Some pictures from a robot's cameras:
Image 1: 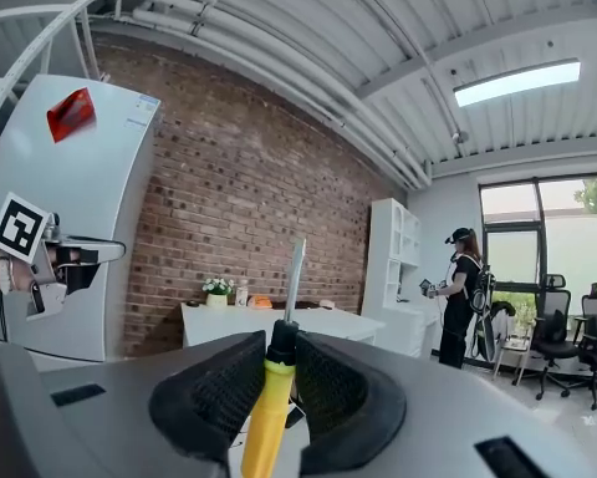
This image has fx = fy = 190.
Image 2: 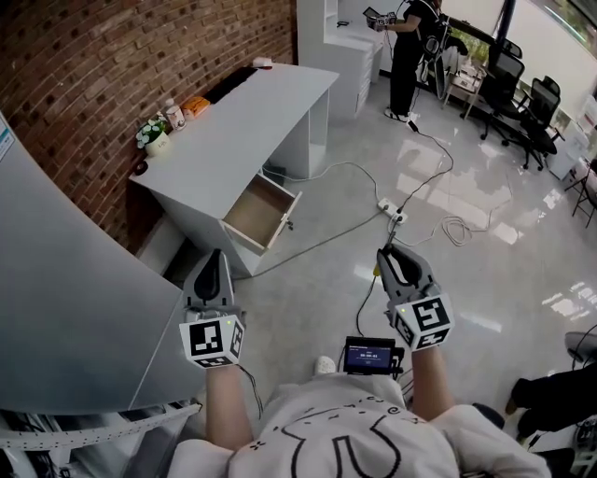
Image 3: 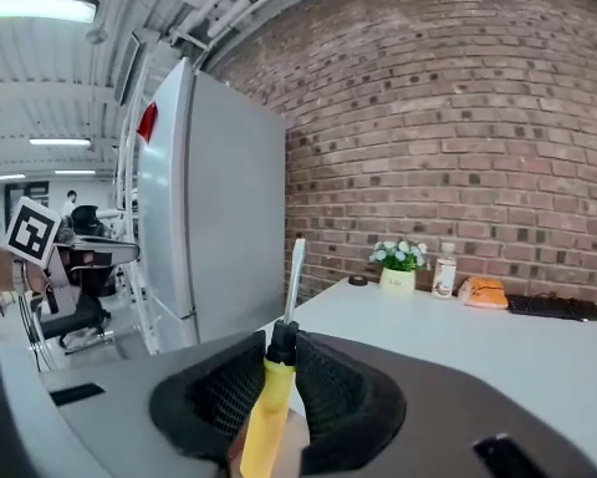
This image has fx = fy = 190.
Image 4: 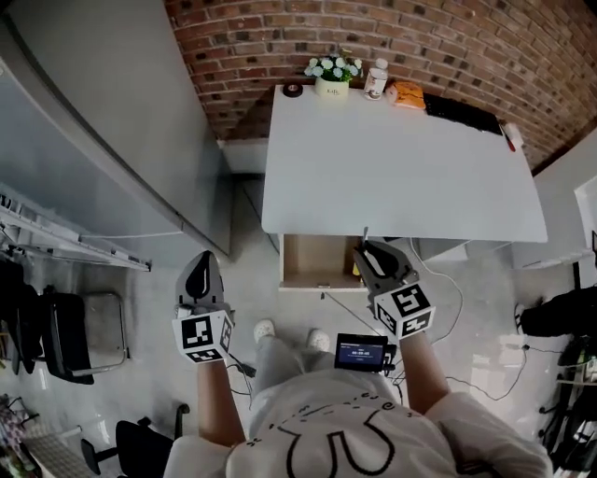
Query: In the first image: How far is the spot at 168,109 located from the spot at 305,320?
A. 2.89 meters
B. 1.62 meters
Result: B
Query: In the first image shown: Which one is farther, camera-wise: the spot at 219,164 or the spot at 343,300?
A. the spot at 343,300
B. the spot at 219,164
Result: A
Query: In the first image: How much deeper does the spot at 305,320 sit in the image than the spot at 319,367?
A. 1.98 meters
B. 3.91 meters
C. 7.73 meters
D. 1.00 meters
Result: D
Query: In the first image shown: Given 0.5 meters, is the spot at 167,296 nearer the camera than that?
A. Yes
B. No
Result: B
